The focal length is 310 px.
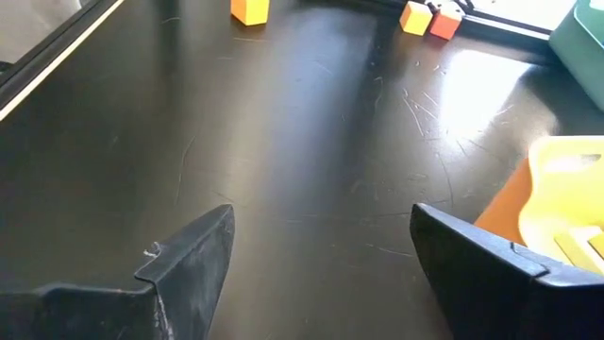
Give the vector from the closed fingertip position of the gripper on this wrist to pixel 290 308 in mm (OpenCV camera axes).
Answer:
(-16, 54, 52)

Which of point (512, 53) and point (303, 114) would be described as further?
point (512, 53)

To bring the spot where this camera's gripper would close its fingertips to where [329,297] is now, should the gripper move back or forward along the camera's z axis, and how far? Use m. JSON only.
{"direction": "forward", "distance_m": 0.060}

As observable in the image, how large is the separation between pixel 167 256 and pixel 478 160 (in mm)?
288

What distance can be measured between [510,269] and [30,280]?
190 millimetres

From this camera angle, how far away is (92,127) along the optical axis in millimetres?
210

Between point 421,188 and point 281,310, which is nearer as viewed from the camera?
point 281,310

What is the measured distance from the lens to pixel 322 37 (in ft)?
1.212

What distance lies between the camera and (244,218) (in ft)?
0.622

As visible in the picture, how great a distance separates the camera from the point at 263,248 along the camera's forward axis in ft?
0.590

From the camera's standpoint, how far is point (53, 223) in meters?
0.162

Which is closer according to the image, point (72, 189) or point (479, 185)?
point (72, 189)

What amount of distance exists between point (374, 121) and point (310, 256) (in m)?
0.152

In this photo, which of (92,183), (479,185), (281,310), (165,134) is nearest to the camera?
(281,310)

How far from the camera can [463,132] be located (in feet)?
0.993

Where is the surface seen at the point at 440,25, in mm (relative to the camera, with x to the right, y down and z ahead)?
(197, -203, 433)

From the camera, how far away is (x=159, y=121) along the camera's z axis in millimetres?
228

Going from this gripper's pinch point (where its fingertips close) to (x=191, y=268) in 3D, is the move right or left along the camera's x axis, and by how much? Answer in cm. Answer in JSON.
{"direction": "left", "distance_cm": 3.6}

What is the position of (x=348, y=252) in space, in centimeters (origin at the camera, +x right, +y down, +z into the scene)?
(3.0, 5.1, 19.0)

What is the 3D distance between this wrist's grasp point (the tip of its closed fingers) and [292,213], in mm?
92

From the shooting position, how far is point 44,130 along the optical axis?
0.200 m

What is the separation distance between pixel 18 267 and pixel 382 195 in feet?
0.695

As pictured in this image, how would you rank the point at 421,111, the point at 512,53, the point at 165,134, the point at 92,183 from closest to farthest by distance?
the point at 92,183 < the point at 165,134 < the point at 421,111 < the point at 512,53

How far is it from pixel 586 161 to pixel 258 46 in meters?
0.290

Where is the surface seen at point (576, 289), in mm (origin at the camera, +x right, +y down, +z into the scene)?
(49, 21, 54)

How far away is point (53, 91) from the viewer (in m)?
0.225

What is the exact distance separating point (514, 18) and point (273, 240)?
579 millimetres
